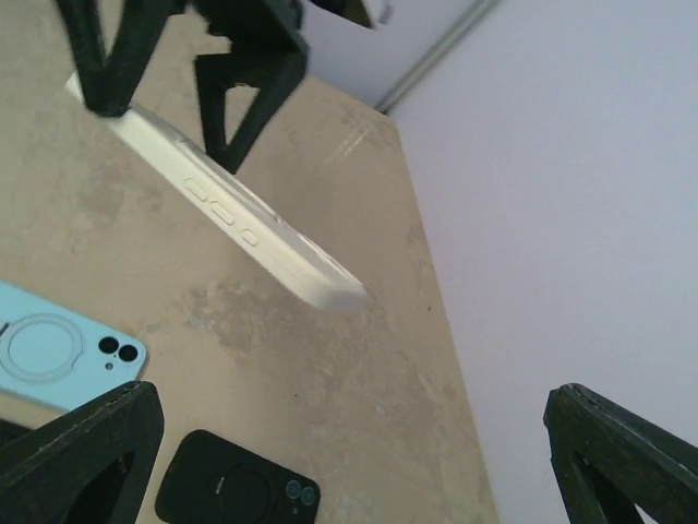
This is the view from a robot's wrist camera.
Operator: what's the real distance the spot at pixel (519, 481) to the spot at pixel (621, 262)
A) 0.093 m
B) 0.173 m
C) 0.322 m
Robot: C
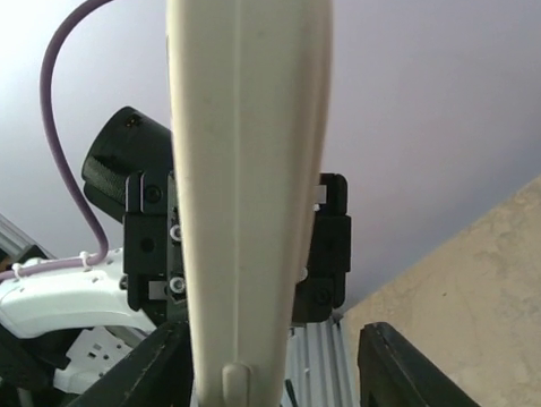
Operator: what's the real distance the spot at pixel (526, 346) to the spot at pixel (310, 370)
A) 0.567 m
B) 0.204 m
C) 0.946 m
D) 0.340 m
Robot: D
